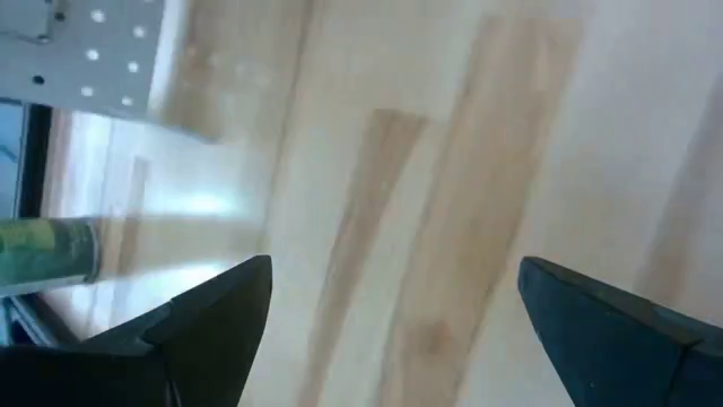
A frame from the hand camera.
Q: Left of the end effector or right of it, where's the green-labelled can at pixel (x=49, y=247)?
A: left
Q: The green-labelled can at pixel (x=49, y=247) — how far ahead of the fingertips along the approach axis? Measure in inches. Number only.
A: 6.9
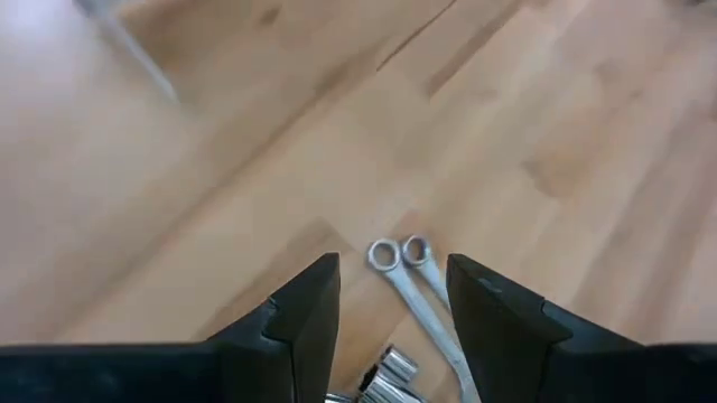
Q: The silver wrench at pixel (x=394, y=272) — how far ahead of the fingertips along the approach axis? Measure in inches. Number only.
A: 4.5
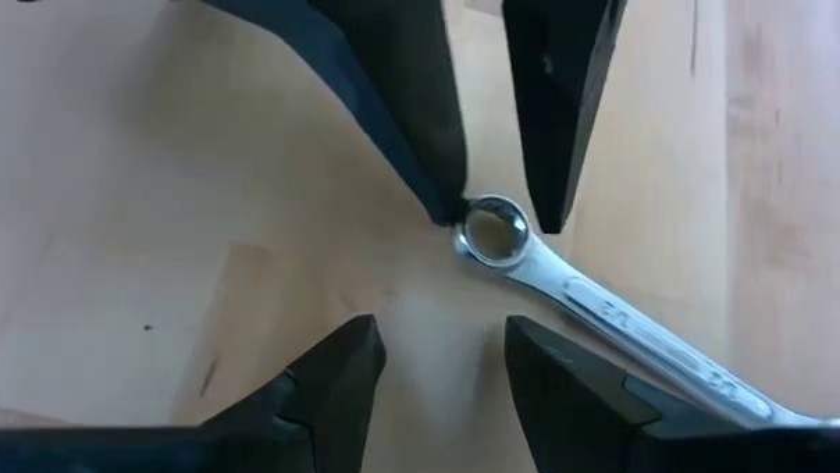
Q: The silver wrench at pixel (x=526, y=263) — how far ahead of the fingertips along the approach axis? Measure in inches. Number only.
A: 0.4
